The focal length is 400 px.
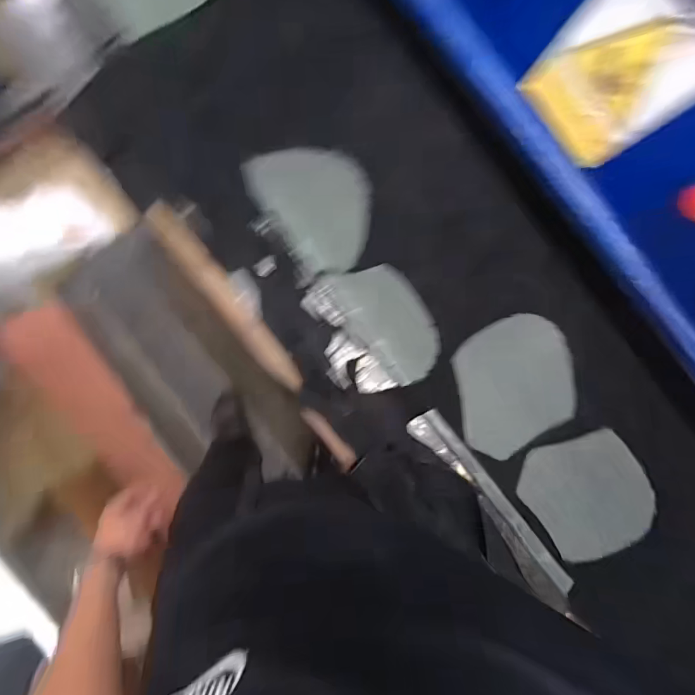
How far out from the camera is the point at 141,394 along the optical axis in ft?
5.424

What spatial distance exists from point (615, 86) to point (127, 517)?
819 mm

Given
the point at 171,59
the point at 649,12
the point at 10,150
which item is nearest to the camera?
the point at 649,12

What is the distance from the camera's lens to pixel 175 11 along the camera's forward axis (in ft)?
1.927

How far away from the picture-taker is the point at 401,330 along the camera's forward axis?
0.602 m

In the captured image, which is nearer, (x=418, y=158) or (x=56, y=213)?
(x=418, y=158)

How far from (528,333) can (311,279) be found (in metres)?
0.336

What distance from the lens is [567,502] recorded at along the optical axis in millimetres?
618

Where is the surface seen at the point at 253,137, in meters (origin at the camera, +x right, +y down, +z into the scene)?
(-0.155, -0.346, 0.659)

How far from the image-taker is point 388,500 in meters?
0.543

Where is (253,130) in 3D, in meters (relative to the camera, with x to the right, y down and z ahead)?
(-0.154, -0.356, 0.655)

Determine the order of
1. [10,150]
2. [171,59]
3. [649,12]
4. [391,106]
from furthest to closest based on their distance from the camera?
[10,150] → [391,106] → [171,59] → [649,12]

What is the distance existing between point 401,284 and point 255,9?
45.6cm

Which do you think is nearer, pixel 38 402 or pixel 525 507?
pixel 525 507

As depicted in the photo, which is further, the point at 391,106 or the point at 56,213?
the point at 56,213

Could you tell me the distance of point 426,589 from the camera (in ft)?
1.274

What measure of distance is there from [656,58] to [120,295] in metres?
1.628

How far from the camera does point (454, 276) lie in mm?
638

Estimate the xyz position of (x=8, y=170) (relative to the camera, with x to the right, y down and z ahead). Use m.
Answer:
(-1.168, -0.610, 1.381)

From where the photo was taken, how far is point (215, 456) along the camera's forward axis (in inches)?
33.96

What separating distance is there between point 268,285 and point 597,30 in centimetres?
47.6

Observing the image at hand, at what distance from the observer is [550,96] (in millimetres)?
480

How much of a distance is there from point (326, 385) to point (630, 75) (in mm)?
480
